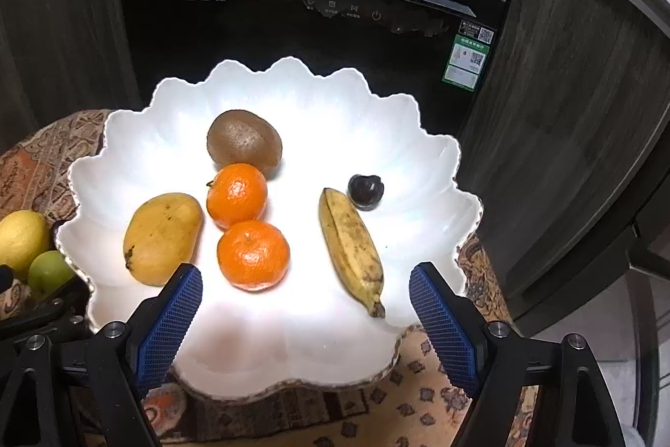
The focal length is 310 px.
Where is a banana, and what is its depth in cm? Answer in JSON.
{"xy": [353, 246], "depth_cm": 19.1}
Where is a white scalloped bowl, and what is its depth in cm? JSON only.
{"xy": [350, 117], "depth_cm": 28.1}
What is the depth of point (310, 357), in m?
0.142
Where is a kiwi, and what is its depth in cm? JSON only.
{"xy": [244, 142], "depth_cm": 23.0}
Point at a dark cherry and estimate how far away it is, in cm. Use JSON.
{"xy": [365, 190], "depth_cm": 23.5}
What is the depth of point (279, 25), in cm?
37.2
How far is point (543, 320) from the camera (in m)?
0.444
